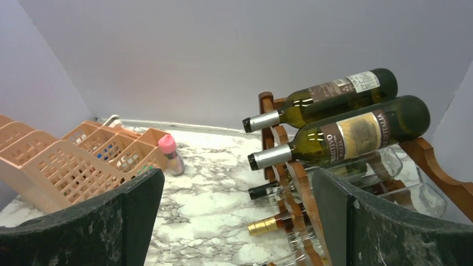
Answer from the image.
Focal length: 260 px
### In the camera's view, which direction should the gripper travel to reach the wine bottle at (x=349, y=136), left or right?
Right

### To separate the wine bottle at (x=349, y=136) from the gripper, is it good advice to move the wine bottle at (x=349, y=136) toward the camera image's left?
No

